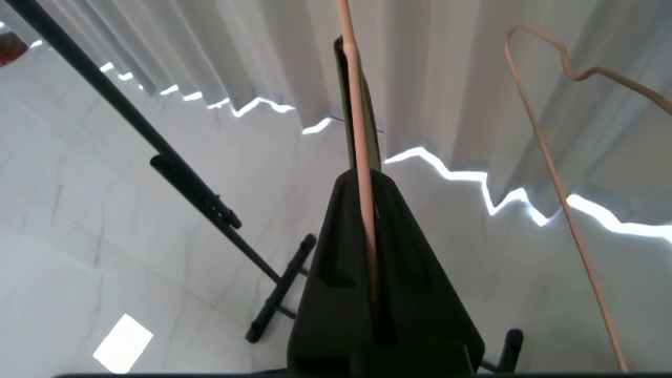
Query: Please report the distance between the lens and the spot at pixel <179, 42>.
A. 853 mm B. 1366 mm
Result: B. 1366 mm
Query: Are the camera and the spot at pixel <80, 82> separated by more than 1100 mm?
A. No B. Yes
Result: B. Yes
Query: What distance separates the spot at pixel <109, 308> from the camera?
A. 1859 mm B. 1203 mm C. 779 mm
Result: B. 1203 mm
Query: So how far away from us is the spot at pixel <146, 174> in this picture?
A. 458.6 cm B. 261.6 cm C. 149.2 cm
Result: C. 149.2 cm
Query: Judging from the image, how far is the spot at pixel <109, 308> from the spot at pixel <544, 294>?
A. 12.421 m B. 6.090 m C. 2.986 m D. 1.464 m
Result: D. 1.464 m
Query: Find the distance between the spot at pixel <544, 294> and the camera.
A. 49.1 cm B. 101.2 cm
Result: B. 101.2 cm
